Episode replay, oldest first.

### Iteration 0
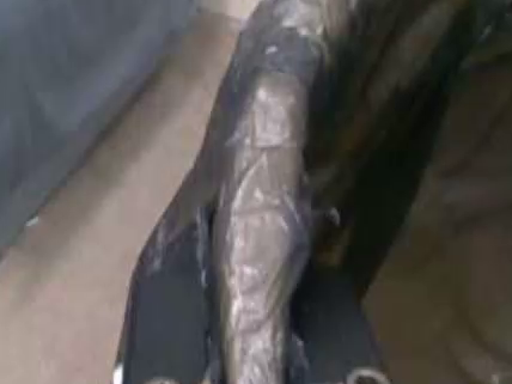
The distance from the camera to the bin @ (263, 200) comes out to 119 millimeters.
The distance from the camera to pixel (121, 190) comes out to 879 millimeters.
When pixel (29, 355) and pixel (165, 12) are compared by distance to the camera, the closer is pixel (29, 355).
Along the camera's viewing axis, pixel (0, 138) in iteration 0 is 587 millimeters out.

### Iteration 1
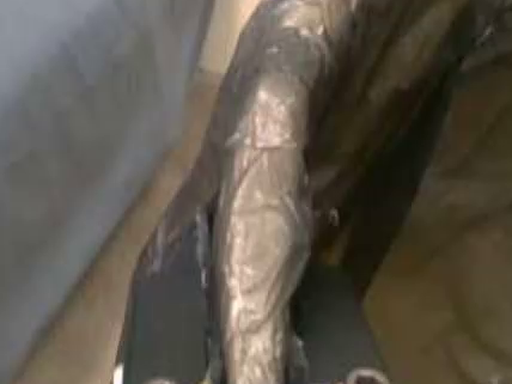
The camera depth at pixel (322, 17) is 157 millimeters.

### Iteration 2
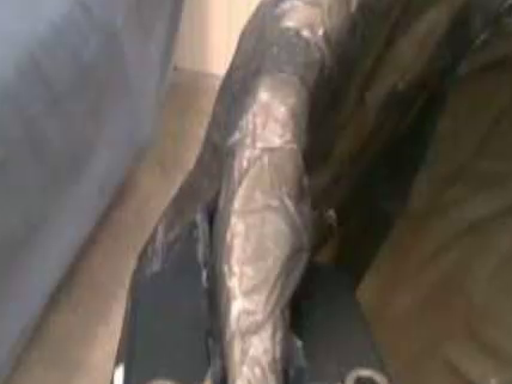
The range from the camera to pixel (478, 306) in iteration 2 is 225 millimeters.
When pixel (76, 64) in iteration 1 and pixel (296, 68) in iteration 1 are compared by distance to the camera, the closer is pixel (296, 68) in iteration 1.
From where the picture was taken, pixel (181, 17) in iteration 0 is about 987 millimeters away.
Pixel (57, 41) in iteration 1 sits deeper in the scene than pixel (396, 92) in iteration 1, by 271 millimeters.
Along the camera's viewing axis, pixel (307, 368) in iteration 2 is 106 millimeters out.
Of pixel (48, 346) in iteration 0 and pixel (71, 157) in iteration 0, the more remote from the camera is pixel (71, 157) in iteration 0.
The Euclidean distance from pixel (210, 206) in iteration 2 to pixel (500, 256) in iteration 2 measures 128 millimeters.
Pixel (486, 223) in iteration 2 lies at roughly 216 millimeters from the camera.
